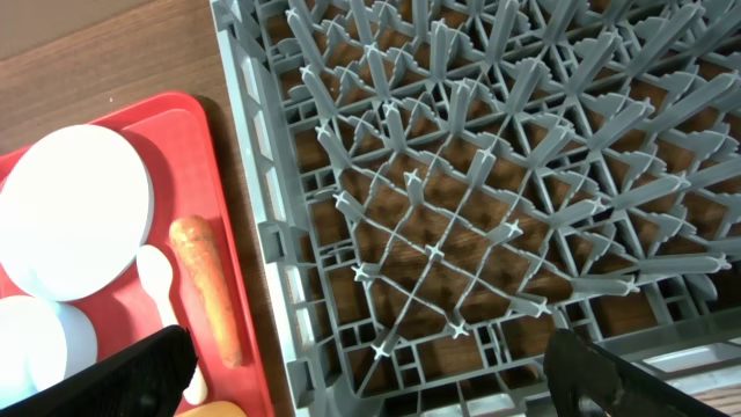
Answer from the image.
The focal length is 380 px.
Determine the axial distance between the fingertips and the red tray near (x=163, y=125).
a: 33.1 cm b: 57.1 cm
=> a: 33.1 cm
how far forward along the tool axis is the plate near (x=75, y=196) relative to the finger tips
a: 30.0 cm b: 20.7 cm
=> a: 30.0 cm
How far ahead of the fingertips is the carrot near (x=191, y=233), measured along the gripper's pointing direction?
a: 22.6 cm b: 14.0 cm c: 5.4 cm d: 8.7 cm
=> a: 22.6 cm
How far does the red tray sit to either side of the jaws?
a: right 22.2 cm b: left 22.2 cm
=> b: left 22.2 cm
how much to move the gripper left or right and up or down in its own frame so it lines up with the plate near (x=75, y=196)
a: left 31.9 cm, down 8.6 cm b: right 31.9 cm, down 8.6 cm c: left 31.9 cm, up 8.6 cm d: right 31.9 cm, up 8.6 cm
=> a: left 31.9 cm, down 8.6 cm
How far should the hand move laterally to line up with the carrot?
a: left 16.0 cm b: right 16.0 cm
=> a: left 16.0 cm
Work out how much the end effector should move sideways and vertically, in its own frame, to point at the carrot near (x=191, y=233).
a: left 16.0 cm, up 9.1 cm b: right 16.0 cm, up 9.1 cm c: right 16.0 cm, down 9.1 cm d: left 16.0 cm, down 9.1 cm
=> d: left 16.0 cm, down 9.1 cm
